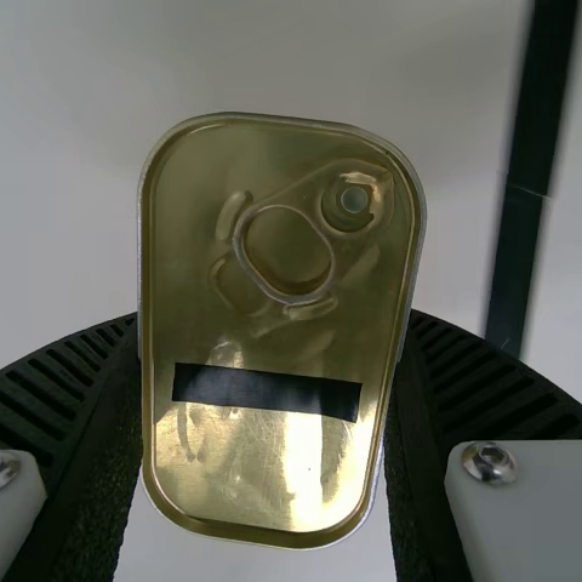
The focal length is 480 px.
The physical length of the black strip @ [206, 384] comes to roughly 0.038m.
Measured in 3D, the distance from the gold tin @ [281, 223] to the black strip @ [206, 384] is 0.036m.
